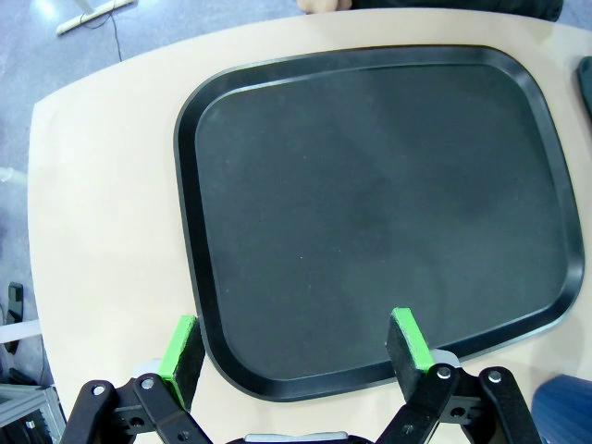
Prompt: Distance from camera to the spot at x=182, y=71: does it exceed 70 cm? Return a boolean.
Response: False

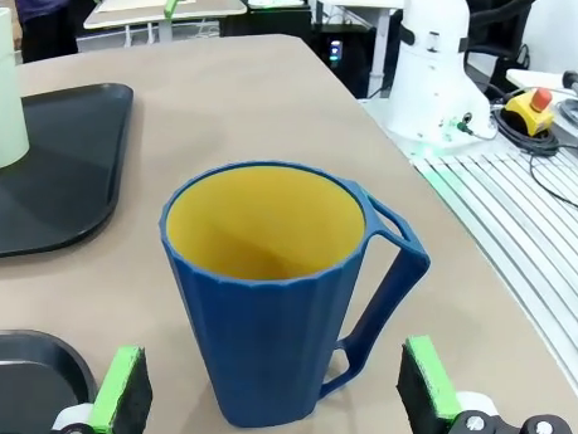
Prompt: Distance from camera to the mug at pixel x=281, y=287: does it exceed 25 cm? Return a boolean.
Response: False

